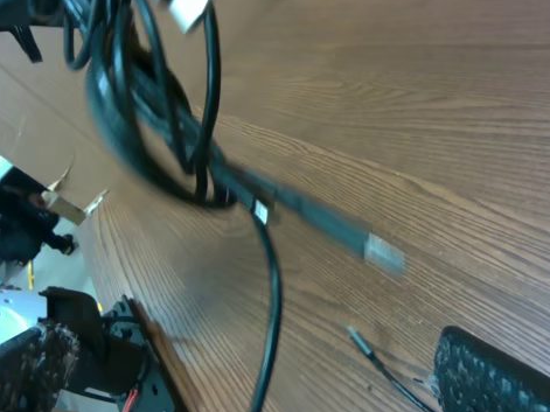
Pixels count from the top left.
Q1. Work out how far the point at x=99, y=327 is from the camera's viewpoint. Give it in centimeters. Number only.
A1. 40

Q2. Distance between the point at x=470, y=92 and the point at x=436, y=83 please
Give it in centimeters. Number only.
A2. 5

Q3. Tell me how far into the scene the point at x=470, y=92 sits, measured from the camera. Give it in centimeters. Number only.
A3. 46

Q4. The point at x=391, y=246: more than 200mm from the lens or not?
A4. yes

